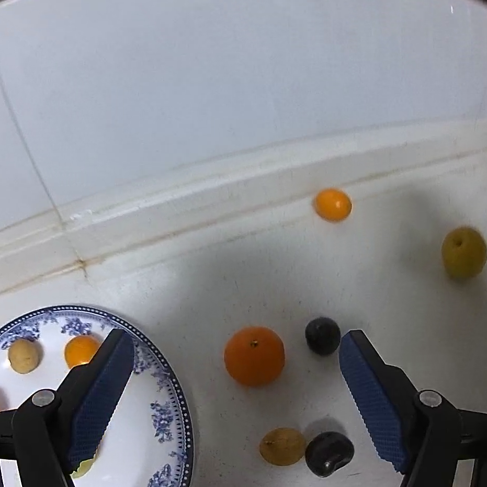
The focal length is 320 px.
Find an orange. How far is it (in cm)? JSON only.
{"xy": [253, 355], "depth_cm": 19.3}
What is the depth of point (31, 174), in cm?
22.3
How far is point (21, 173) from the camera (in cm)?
21.7
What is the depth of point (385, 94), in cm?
29.3
